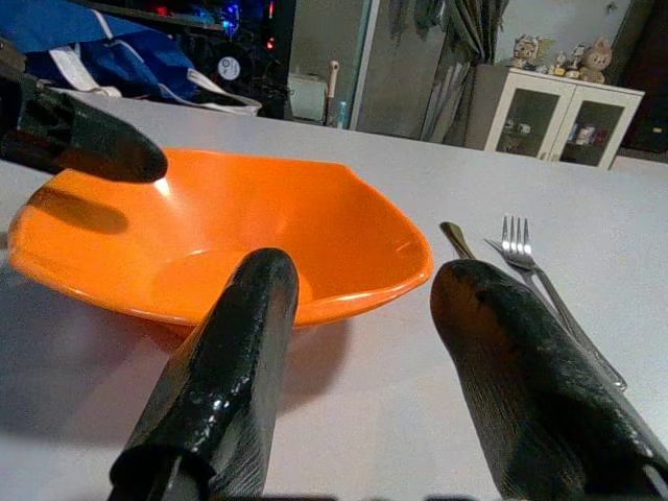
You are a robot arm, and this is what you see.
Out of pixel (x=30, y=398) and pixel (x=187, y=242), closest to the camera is pixel (x=30, y=398).
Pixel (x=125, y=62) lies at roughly 73.5 centimeters from the camera.
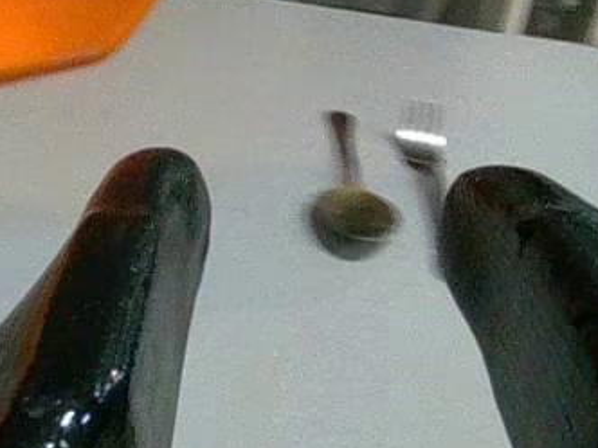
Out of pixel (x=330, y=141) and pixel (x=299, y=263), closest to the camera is pixel (x=299, y=263).
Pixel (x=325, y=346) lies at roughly 24.4 centimeters from the camera.
